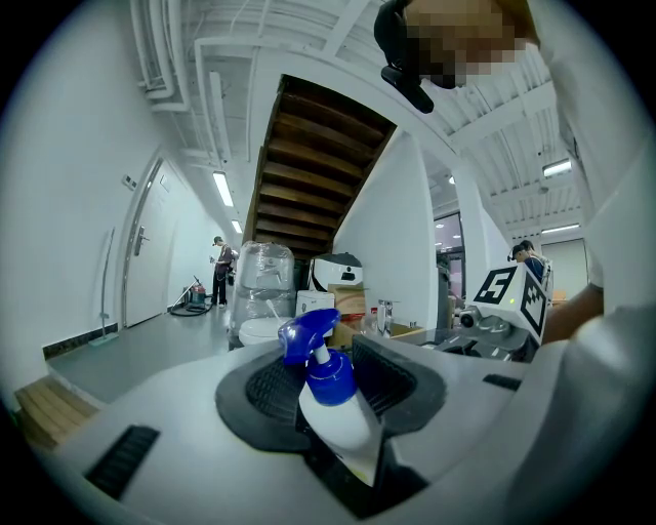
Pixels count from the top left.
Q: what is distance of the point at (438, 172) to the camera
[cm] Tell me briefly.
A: Maybe 273 centimeters.
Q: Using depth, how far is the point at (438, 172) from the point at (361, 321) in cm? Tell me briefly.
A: Somewhere around 361 centimeters.
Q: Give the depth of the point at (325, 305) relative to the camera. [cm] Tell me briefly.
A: Roughly 113 centimeters.
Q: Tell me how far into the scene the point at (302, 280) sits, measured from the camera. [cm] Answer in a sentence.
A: It's 210 centimeters away.
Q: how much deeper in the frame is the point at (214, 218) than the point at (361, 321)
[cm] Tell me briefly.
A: Just about 206 centimeters.
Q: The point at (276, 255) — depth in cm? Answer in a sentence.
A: It's about 141 centimeters away.
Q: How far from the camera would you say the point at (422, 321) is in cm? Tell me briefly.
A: Estimated at 105 centimeters.
